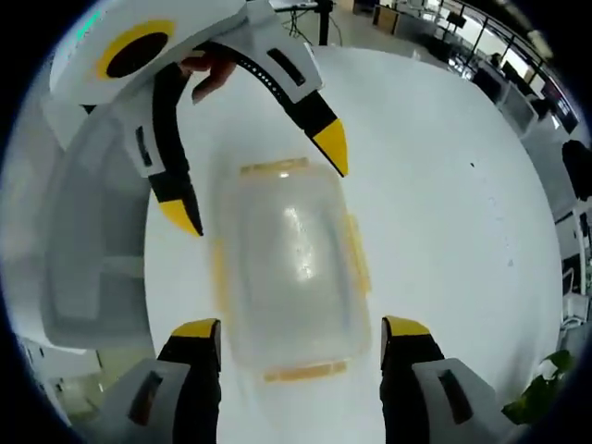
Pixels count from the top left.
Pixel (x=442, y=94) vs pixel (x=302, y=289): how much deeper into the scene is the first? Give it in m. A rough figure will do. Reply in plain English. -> By about 0.14 m.
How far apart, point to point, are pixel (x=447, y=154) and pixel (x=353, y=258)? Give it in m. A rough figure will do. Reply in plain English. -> Around 0.27 m, point to point.
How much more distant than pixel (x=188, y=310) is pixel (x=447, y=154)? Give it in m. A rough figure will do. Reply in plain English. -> Close to 0.07 m.
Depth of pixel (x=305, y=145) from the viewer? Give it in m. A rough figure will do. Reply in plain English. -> About 0.26 m from the camera.
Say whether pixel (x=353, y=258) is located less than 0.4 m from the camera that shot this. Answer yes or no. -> Yes.
